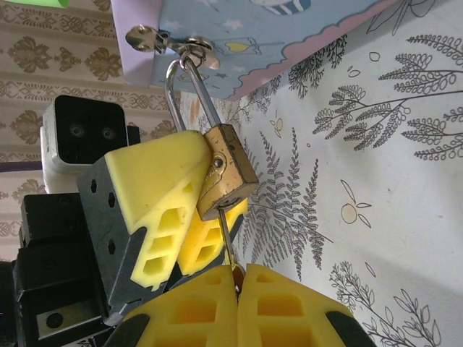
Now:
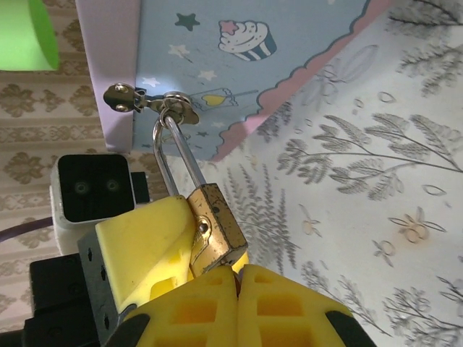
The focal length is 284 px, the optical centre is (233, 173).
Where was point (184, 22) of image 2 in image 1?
out of view
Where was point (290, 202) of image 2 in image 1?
[326, 177]
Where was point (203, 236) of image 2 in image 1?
moved
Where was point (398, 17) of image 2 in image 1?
out of view
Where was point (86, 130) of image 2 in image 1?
[99, 95]
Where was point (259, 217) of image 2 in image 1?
[277, 198]
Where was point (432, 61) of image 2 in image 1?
out of view
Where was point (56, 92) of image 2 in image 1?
[72, 51]
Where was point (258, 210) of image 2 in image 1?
[277, 189]
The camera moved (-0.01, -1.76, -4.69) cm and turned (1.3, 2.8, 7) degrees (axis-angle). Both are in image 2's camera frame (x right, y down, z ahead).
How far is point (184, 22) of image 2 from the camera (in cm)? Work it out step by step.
Match in image 1: out of view, so can't triangulate
Estimated depth ≈ 9.0 cm
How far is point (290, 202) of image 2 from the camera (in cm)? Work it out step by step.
Match in image 1: (326, 177)
Lens distortion: small
With the camera's turn undone = (326, 177) rotated by (-1.3, -2.8, -7) degrees = (311, 173)
Parallax in y = 173 − 202 = -29 px
Pixels from centre = 173 − 173 = 0 px
Depth = (focal length × move down − pixels from centre × move ahead) ÷ parallax = (284 × (-1.76) − 0 × (-4.69)) ÷ (-29) = (-499.84 − 0) ÷ (-29) = -499.84 ÷ (-29) = 17.2 cm
